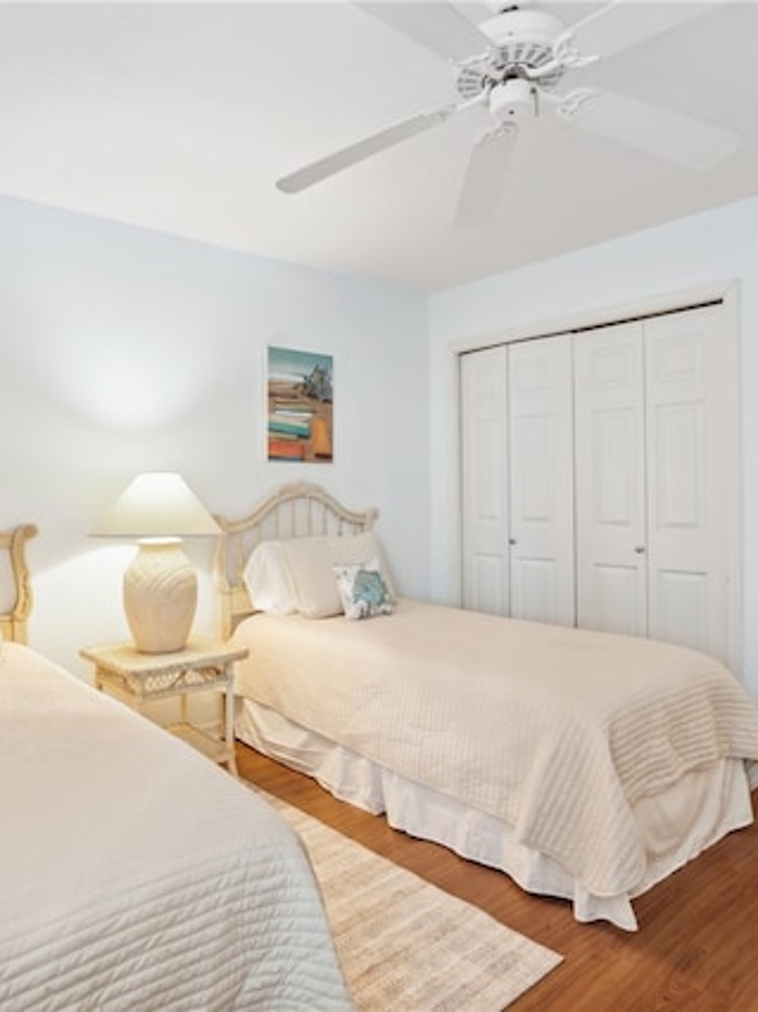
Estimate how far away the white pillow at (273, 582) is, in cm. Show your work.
Opposite edges: (261, 542), (276, 615)
True size ≈ 36.3 cm
Size in pixels = √((276 - 261)² + (615 - 542)²) = 75 px
Focal length ≈ 710 px
Depth = focal length · true size / size in pixels = 710 · 36.3 / 75 = 343.6 cm
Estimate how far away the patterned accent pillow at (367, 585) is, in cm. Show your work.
Opposite edges: (357, 563), (370, 618)
True size ≈ 27.2 cm
Size in pixels = √((370 - 357)² + (618 - 563)²) = 57 px
Depth = focal length · true size / size in pixels = 710 · 27.2 / 57 = 338.8 cm
